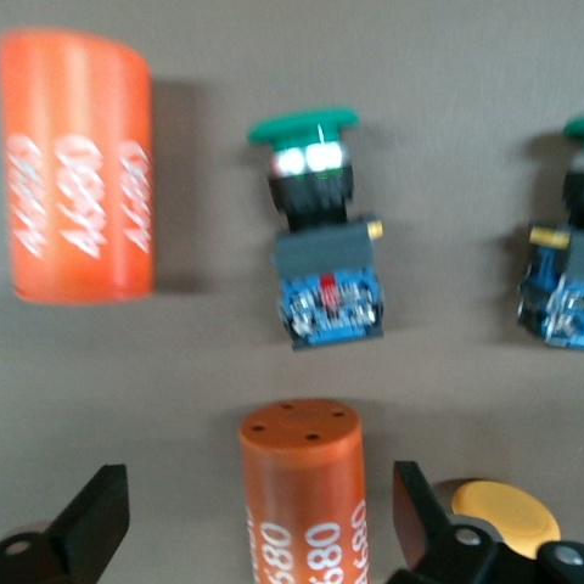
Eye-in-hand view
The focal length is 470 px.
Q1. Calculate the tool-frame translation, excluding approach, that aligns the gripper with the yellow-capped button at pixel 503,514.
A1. 9.0 centimetres to the right, 2.1 centimetres down

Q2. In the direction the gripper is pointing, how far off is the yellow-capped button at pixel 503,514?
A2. roughly 1.1 centimetres

